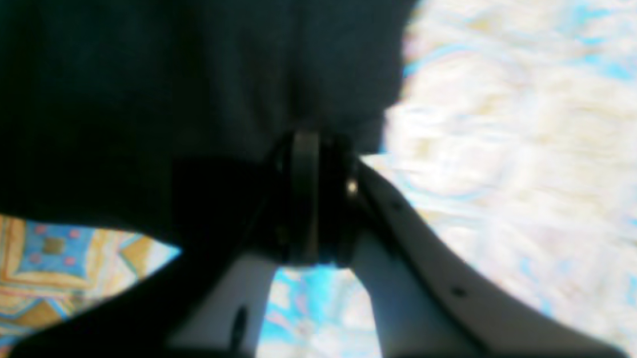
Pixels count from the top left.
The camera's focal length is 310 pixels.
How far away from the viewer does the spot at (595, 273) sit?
0.211 meters.
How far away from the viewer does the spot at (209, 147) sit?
0.136 meters.
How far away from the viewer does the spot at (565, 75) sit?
0.182 meters.
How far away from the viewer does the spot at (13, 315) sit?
0.143 meters.
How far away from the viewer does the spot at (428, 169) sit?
0.173 meters.
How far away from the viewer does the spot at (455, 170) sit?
0.177 meters.
